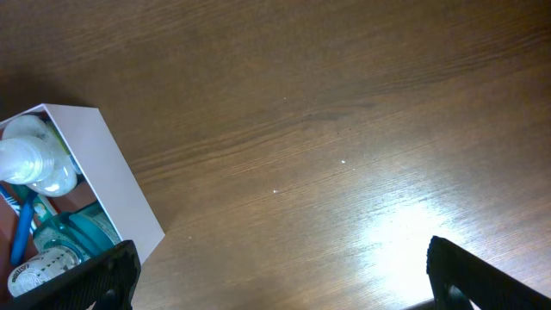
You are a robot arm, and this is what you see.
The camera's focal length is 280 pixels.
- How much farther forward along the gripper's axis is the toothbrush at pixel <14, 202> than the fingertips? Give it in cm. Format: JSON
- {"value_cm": 21.7}
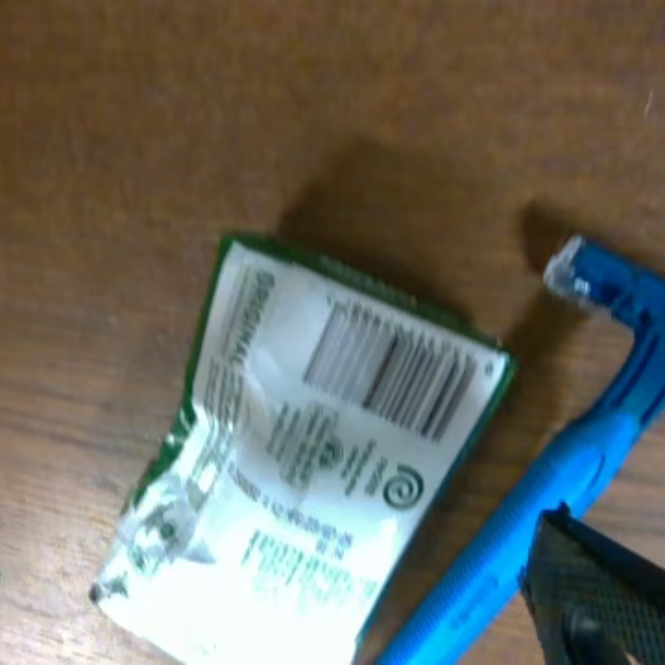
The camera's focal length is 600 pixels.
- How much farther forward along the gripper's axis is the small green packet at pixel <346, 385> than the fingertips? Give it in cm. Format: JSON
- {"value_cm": 1.7}
